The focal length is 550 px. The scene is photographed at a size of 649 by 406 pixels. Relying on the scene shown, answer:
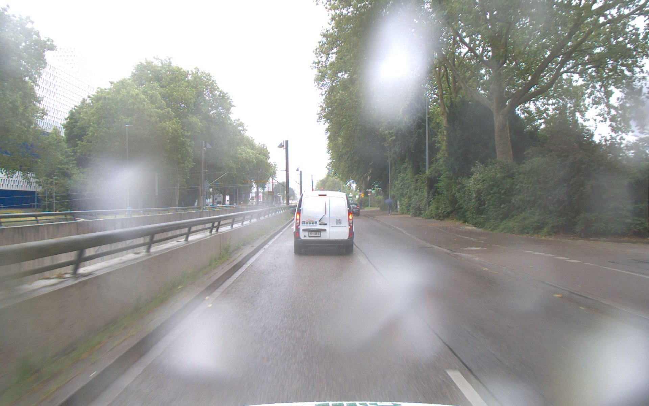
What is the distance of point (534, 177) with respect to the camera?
23.7 meters

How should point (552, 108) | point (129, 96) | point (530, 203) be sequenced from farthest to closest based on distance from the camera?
1. point (129, 96)
2. point (552, 108)
3. point (530, 203)

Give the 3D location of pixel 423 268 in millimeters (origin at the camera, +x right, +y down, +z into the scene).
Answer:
(2247, 1555, 13057)

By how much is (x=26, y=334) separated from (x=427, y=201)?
41.4 meters

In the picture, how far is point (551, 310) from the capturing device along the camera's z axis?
8.04 m

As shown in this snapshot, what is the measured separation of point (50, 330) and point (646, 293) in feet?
26.9

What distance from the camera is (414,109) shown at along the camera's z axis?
51651 mm

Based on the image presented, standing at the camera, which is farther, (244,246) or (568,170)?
(568,170)

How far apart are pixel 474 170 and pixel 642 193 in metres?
10.7

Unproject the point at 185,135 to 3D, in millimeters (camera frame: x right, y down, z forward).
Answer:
(-21207, -8973, 79905)

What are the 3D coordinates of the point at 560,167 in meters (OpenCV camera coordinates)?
(9.37, -1.24, 22.13)

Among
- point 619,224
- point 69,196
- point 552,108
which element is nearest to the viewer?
point 619,224

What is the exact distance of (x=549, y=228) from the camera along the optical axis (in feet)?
71.0

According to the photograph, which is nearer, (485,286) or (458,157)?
(485,286)

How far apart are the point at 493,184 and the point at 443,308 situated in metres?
19.6

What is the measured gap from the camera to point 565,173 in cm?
2197

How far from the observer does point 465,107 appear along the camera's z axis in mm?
32601

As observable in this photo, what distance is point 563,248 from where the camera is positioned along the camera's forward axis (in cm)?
1646

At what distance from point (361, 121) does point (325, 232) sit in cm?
5160

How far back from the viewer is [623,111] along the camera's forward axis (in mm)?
30208

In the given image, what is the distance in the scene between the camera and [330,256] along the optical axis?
1498 cm

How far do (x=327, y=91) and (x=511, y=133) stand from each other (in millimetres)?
39034

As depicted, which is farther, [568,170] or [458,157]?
[458,157]
